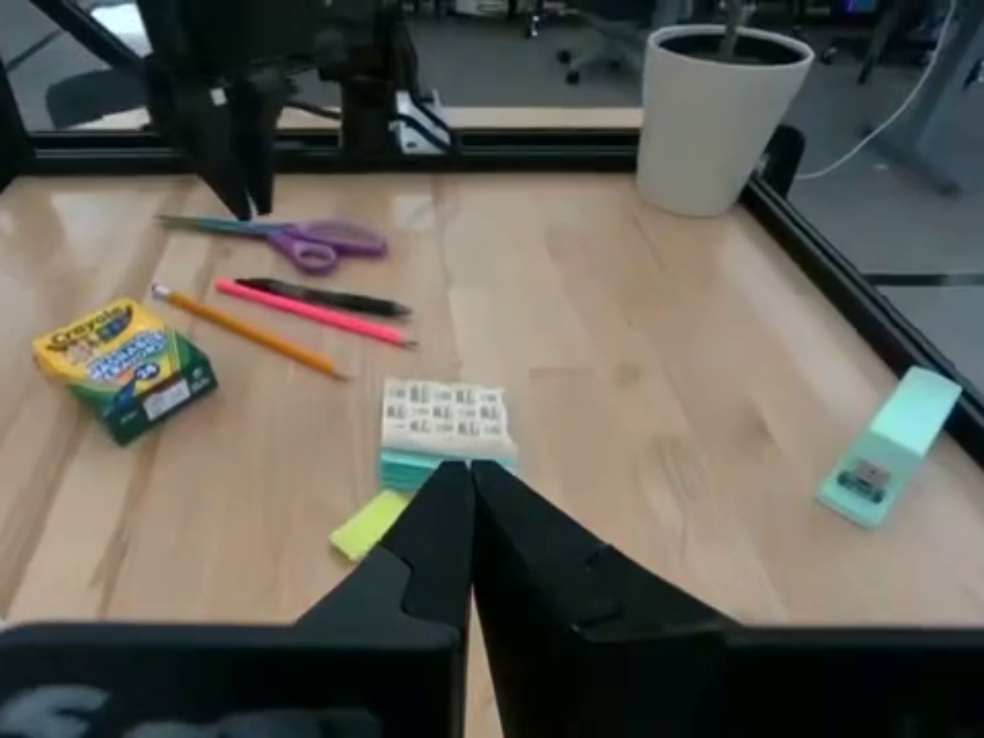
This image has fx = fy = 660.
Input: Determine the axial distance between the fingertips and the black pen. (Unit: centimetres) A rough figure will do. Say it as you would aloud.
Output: Thirty-eight centimetres.
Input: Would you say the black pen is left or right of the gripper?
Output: Left.
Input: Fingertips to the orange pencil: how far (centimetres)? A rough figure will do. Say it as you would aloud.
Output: Forty-five centimetres.
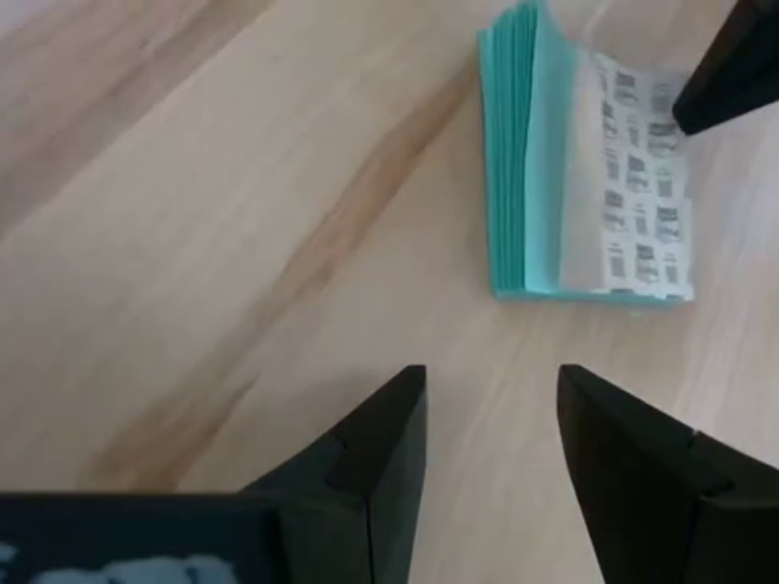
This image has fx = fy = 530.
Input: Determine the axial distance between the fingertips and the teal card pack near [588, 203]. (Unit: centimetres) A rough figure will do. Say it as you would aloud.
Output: Five centimetres.
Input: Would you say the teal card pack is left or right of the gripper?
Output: Right.
